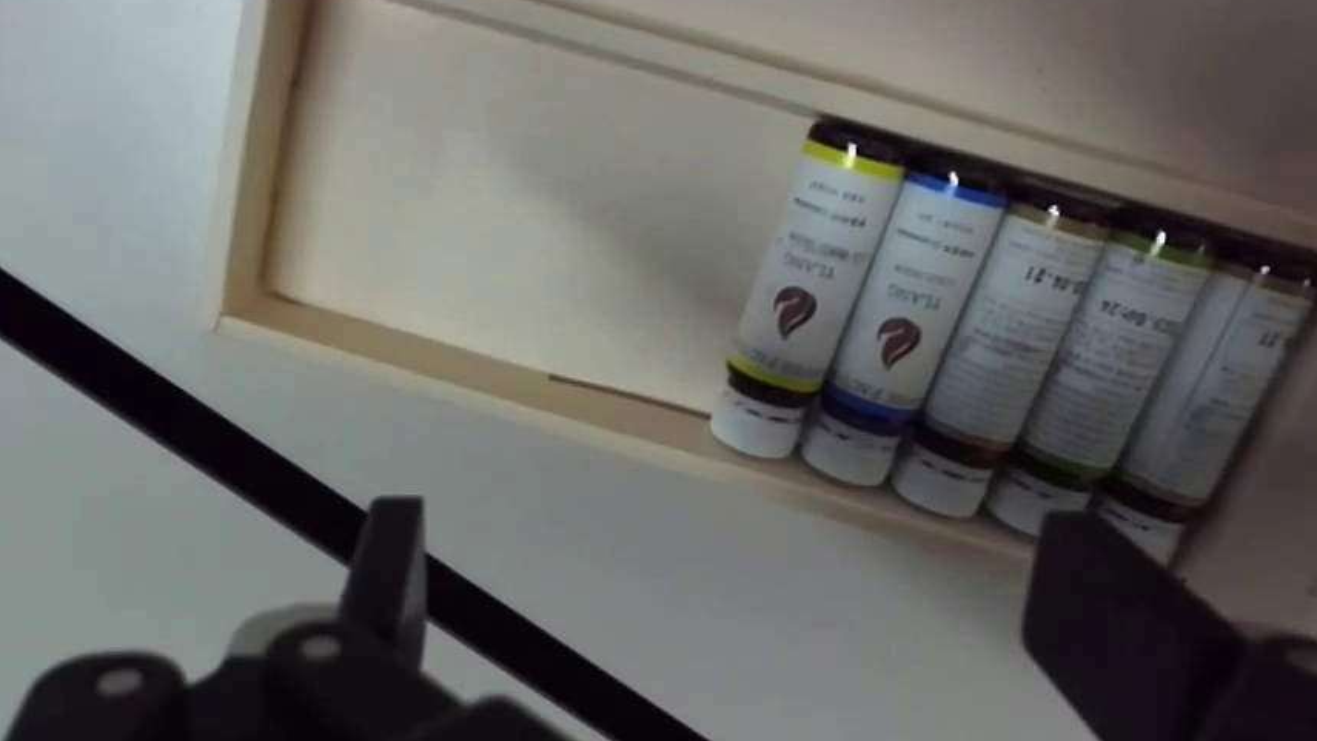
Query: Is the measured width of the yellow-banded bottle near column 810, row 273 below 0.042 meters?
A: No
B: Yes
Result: B: Yes
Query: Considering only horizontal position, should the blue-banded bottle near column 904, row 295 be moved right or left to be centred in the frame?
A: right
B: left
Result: B: left
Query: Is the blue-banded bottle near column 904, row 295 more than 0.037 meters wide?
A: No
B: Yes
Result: A: No
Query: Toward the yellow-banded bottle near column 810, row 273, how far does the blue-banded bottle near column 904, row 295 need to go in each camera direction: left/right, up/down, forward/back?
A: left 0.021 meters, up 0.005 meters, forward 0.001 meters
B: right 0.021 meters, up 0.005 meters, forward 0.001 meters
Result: A: left 0.021 meters, up 0.005 meters, forward 0.001 meters
